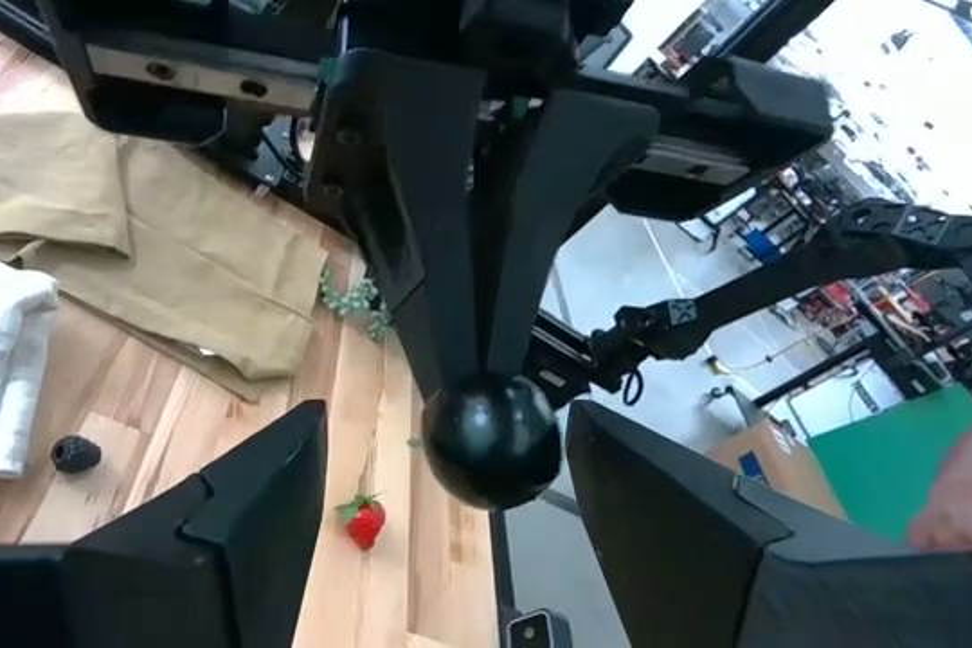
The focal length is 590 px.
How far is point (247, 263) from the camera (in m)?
0.576
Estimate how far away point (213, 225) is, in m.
0.583
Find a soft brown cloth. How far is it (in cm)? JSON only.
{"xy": [83, 200], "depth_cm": 48.2}
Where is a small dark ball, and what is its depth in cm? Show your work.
Position in the image: (492, 434)
Opposite edges: (471, 378), (513, 506)
Apparent size = √((513 - 471)² + (506 - 378)²) = 135 px
True size ≈ 2.4 cm
Depth = focal length · true size / apparent size = 590 · 2.4 / 135 = 10.5 cm
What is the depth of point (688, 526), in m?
0.070
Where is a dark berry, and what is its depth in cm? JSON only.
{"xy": [74, 452], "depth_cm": 35.4}
